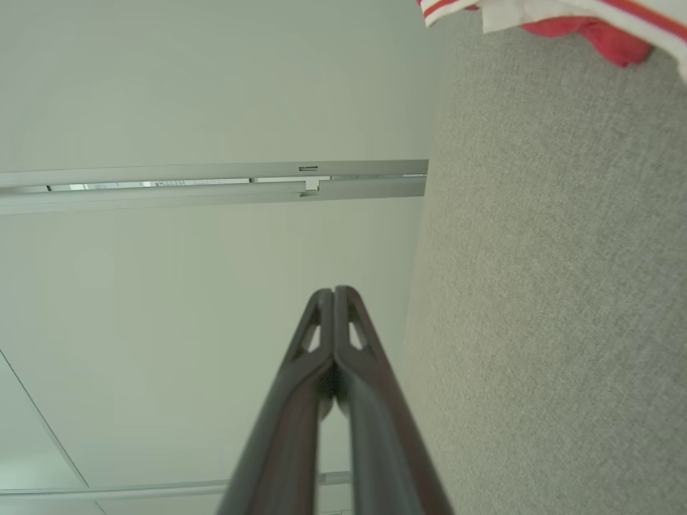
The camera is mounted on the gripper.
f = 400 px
Q: Please report the distance between the lens and the point at <135, 282>. Measure in centimetres.
A: approx. 69.0 cm
Q: I want to know how far the point at <612, 346> is from the point at <135, 282>. Measure in centimetres.
A: approx. 70.7 cm
Q: Which would the camera see as farther away: the point at <544, 97> or the point at <612, 346>?
A: the point at <544, 97>
Q: what depth is the point at <668, 499> at
Measure in centimetres.
A: approx. 14.9 cm
Q: Please tell me the depth of the point at <589, 334> as seen from the camera. Measure in centimetres.
A: approx. 18.6 cm
Q: How far does the point at <204, 197> lie from the point of view of this shot (centimetres)?
A: approx. 63.9 cm
Q: Give an estimate of the distance between the point at <496, 251> and the point at <668, 499>. Measure in centimetres.
A: approx. 15.3 cm
